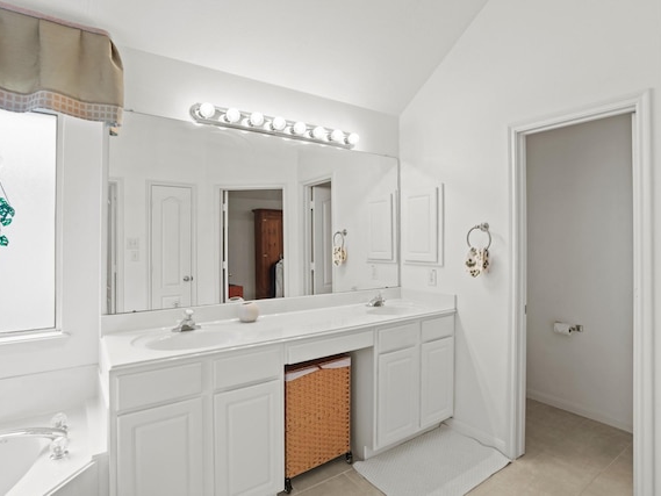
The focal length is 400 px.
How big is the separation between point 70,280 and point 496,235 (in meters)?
2.35

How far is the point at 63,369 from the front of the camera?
1.94m

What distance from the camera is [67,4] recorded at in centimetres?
181

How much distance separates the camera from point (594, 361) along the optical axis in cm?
288

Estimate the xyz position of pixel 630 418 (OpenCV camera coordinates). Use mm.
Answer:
(2055, 1171, 2673)

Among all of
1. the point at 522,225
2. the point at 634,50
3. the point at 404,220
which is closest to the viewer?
the point at 634,50

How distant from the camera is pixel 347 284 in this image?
9.50ft

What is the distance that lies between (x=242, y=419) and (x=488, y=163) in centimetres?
204

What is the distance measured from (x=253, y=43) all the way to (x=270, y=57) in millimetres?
130

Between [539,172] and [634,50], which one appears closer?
[634,50]

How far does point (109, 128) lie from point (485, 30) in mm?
2306

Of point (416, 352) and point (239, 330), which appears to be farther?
point (416, 352)

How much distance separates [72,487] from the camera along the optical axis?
1472 mm

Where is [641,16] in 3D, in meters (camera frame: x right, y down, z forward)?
(1.50, -1.11, 1.87)

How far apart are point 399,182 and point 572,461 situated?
7.04ft

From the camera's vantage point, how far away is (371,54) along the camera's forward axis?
8.48 feet

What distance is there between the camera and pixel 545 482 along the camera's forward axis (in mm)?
2131

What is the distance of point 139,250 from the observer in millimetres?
2112

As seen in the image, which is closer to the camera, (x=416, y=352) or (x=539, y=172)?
(x=416, y=352)

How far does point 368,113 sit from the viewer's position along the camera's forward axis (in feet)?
9.75

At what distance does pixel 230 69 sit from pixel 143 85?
498mm

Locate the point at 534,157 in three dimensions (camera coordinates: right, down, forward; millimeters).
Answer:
(1679, -743, 3220)

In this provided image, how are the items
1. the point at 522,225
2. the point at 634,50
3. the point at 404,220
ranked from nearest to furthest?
the point at 634,50, the point at 522,225, the point at 404,220
